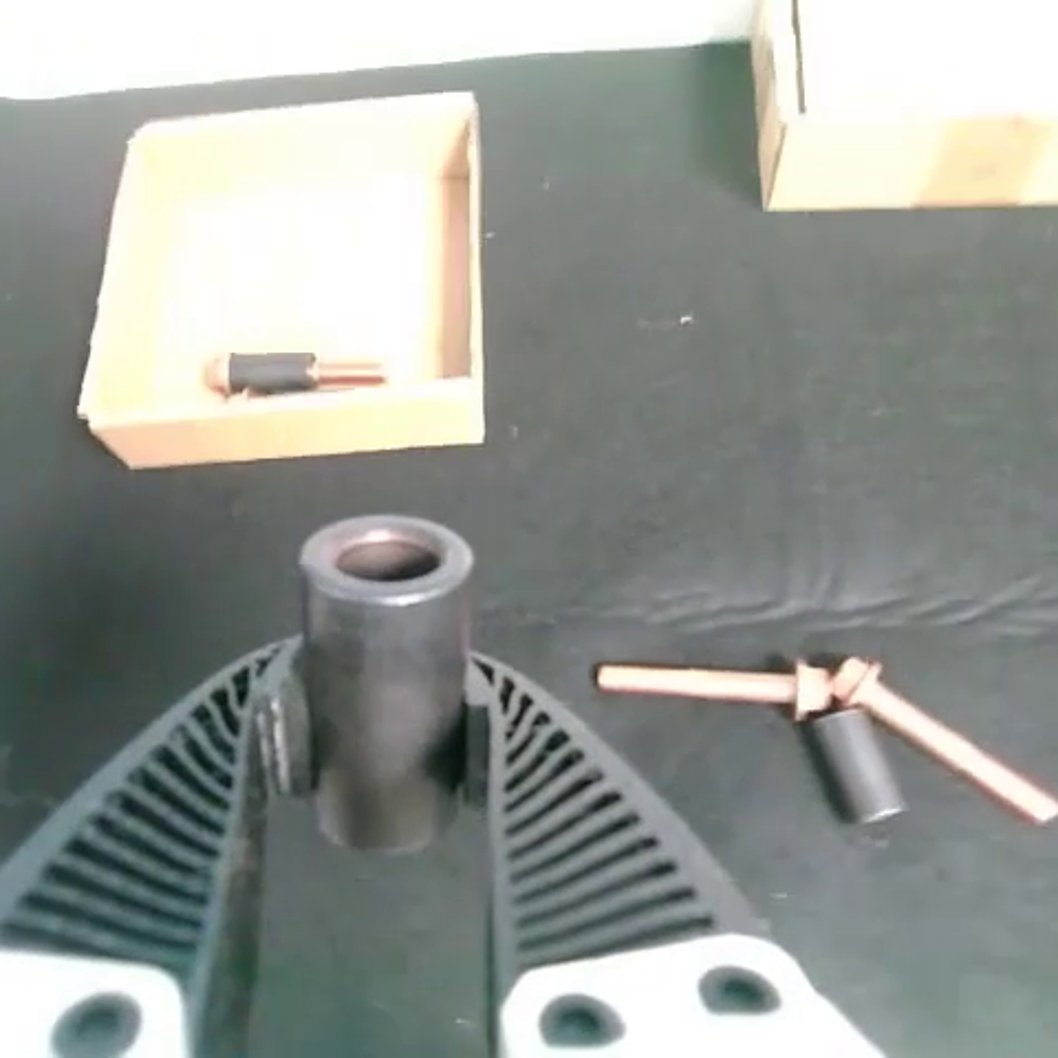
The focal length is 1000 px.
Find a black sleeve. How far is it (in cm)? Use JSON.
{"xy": [389, 627], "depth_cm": 11.3}
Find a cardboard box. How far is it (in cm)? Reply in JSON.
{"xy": [133, 287], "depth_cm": 42.1}
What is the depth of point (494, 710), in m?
0.118
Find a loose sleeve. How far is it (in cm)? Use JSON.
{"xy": [854, 765], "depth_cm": 32.6}
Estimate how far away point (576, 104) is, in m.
0.470
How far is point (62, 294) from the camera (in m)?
0.476
